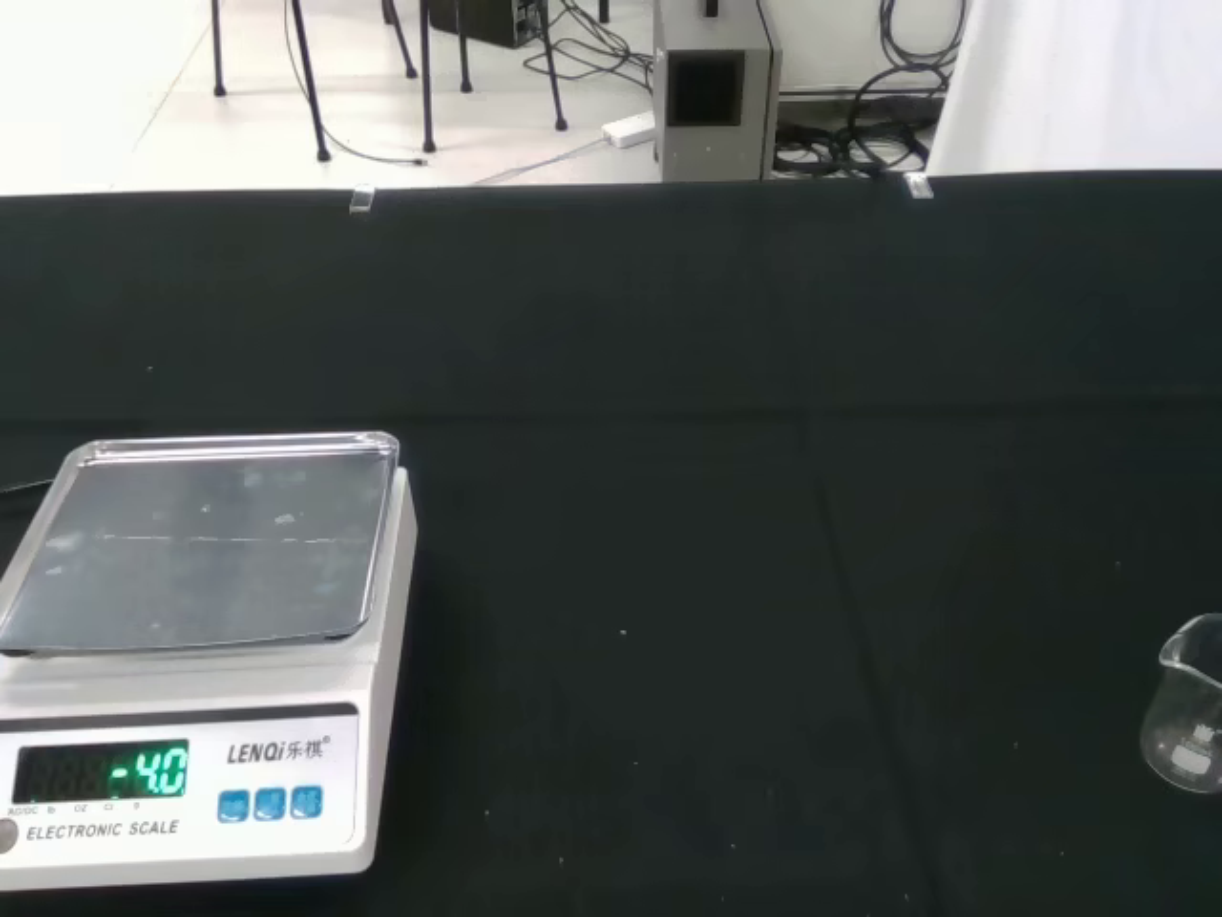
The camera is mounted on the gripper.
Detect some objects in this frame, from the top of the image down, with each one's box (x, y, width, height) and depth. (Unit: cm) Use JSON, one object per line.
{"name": "gray metal box", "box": [653, 0, 128, 181], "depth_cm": 226.9}
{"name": "black cable", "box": [523, 0, 130, 94], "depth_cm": 315.8}
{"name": "white power strip", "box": [603, 111, 52, 38], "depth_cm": 276.0}
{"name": "white electronic scale", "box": [0, 434, 416, 456], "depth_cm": 55.9}

